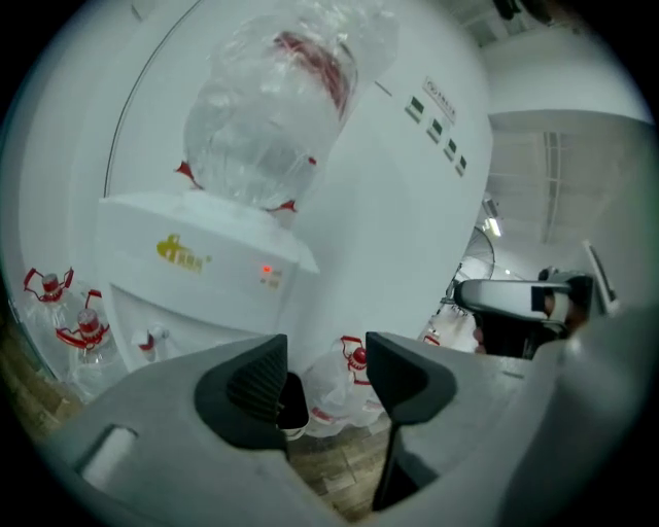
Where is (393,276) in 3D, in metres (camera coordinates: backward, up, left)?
(-0.641, -0.069, -0.284)

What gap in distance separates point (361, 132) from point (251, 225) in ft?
1.524

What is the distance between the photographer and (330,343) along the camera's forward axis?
25.40 inches

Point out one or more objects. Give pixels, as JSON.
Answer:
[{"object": "clear upturned bottle", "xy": [262, 112]}]

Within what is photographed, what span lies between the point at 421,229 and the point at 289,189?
60.1cm

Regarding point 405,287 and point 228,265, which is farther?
point 405,287

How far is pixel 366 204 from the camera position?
0.486 meters

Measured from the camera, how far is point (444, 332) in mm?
2309

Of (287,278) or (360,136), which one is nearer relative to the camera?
(287,278)

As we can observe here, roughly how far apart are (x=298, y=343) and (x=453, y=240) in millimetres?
966

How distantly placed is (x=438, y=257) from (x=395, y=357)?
2.862ft

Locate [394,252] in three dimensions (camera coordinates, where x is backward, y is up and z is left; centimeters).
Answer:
(-59.9, 3.2, -26.9)

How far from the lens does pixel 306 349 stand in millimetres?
614

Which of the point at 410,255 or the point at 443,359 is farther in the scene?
the point at 410,255

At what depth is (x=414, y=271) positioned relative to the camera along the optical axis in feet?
2.245

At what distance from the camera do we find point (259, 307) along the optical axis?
16.7 centimetres

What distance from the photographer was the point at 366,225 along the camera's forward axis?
0.512m

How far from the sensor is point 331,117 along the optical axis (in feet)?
0.634
